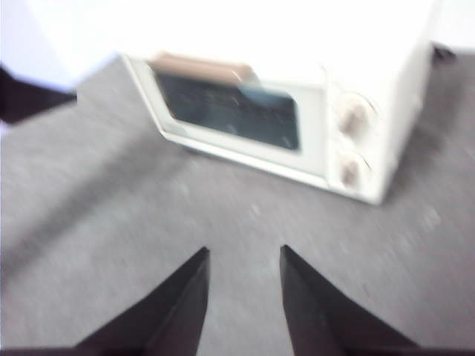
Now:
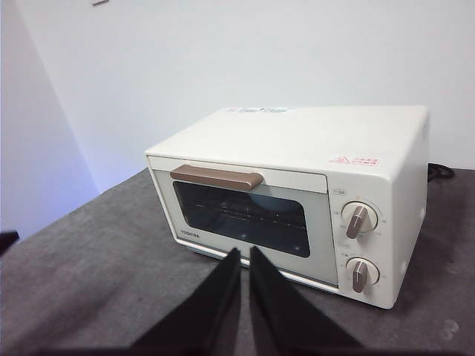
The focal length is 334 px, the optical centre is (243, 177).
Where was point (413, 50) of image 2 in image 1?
out of view
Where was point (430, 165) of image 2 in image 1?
[433, 48]
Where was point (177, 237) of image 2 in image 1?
[162, 131]
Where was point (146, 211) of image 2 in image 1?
[128, 102]
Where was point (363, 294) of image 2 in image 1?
[350, 186]
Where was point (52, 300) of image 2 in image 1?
[43, 195]
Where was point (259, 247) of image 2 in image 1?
[248, 142]
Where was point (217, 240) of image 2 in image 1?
[204, 133]
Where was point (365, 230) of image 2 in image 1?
[360, 126]
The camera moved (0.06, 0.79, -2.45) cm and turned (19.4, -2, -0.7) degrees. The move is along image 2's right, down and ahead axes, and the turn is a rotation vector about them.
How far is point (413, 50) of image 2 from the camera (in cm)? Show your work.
In image 1: out of view, so can't triangulate
Estimated depth ≈ 61.1 cm
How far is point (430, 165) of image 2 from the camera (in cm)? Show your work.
In image 1: (433, 48)
Lens distortion: small
Corrected for the turn = (433, 48) rotated by (-19.4, 2, 0.7) degrees = (436, 168)
Disparity in x = 436 − 430 = 6 px, too small to triangulate
Estimated depth ≈ 68.4 cm
